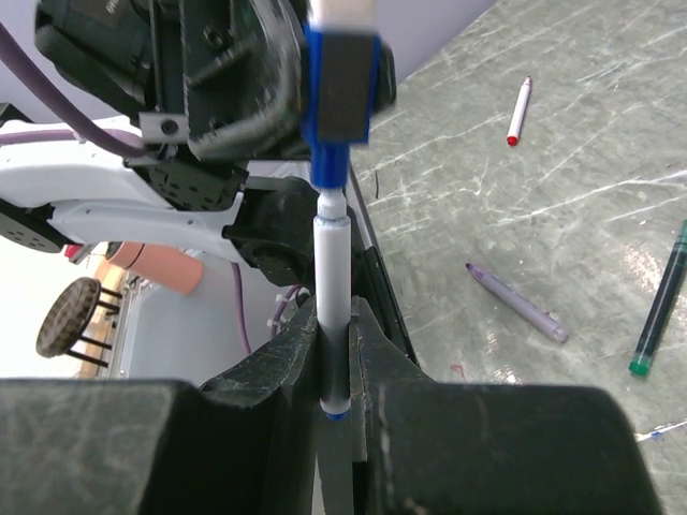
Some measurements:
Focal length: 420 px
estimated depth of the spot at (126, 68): 0.204 meters
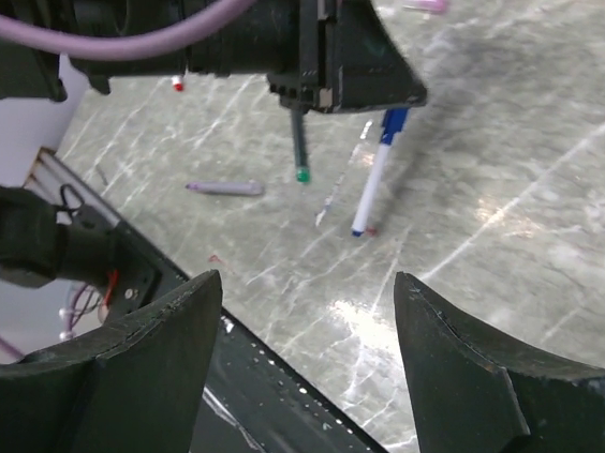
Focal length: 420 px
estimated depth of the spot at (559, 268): 0.253 meters
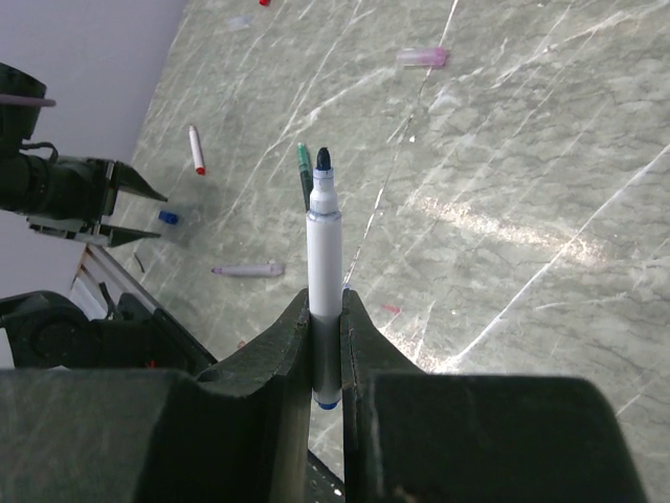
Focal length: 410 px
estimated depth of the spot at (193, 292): 0.467 meters
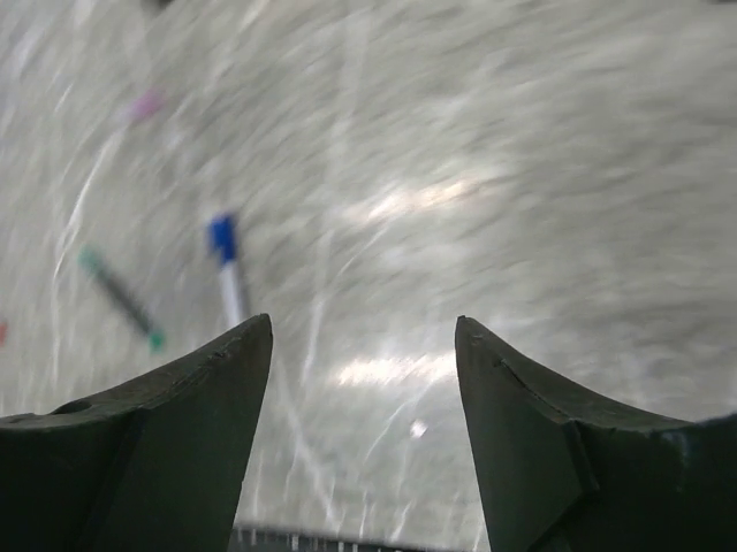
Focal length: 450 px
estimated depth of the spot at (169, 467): 0.079 meters
